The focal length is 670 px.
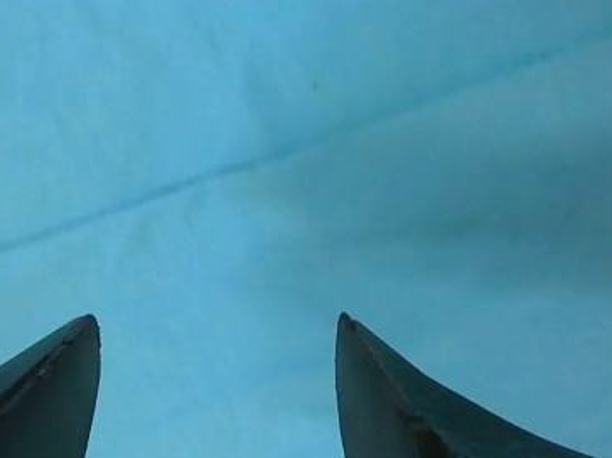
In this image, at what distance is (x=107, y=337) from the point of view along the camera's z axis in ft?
0.714

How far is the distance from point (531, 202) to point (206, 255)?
9.4 centimetres

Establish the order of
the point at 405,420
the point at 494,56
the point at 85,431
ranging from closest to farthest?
1. the point at 405,420
2. the point at 85,431
3. the point at 494,56

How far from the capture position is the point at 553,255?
0.189 meters

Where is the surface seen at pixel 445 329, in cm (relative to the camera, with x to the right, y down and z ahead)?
(4.1, 3.0, 20.0)

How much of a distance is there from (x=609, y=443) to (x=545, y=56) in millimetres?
116

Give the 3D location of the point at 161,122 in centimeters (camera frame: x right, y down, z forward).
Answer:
(-4.3, -3.1, 19.2)

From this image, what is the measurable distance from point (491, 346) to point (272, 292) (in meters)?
0.066

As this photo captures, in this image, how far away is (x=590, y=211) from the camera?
0.602 ft

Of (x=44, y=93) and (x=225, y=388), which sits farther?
(x=225, y=388)

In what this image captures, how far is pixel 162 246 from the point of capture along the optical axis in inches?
8.03

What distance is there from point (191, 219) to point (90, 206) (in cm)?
3.3

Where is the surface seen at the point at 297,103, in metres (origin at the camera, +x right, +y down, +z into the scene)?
(-0.003, -0.035, 0.185)

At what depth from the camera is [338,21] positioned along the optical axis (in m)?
0.177

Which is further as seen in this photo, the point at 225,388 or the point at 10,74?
the point at 225,388

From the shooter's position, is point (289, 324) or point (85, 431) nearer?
point (85, 431)

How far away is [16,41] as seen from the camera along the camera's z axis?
190mm

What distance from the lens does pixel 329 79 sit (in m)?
0.182

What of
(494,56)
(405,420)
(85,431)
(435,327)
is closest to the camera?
(405,420)

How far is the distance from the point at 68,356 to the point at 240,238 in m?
0.087

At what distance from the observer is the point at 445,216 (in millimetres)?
189

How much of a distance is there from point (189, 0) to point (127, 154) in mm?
48

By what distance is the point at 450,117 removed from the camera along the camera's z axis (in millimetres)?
181
